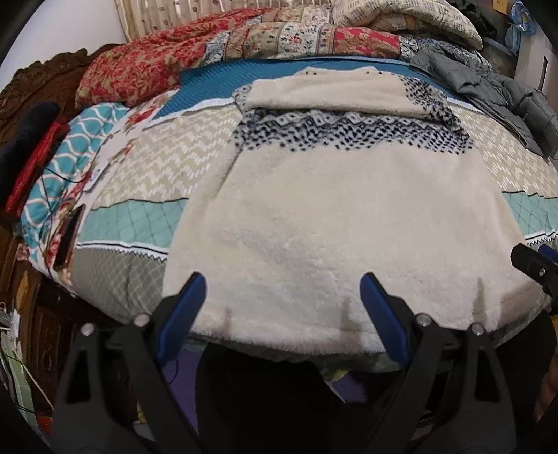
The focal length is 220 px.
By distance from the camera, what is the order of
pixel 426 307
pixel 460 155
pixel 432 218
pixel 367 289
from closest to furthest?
pixel 367 289 < pixel 426 307 < pixel 432 218 < pixel 460 155

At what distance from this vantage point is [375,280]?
0.10 m

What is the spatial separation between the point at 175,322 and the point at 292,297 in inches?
4.16

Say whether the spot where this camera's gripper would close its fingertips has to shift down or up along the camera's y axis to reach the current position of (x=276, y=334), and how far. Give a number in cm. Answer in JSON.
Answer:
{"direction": "down", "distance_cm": 5.3}

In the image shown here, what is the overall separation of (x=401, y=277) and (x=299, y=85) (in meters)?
0.39

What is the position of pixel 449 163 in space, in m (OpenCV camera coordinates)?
(0.231, -0.081, 0.223)

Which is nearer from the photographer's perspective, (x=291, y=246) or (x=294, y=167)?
(x=291, y=246)

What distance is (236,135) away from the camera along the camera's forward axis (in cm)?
30.5

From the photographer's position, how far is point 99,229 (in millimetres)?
271

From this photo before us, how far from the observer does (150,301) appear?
0.20m

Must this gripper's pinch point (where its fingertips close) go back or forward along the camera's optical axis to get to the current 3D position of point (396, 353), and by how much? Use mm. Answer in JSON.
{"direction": "back", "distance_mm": 66}

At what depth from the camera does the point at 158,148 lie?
37.4 centimetres

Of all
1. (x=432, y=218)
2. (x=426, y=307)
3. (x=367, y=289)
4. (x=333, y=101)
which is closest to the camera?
(x=367, y=289)

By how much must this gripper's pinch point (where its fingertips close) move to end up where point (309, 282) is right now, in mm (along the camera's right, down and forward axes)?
(22, 13, 34)

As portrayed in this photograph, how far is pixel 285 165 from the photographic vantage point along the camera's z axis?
25.6 cm

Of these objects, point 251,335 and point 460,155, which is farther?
point 460,155

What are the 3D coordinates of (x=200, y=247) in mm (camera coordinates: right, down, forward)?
(-80, 25, 201)

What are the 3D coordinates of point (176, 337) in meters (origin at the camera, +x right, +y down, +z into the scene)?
(-0.043, 0.047, 0.071)

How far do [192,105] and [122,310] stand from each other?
1.698ft

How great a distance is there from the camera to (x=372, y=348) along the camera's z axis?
13.3 centimetres

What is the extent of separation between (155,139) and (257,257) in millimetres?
418

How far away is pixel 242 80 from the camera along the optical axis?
1.711ft

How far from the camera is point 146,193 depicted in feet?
0.97

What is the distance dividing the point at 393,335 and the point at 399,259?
107mm

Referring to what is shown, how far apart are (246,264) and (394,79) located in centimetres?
44.4

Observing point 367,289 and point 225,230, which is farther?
point 225,230

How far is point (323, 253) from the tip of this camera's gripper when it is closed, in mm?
56
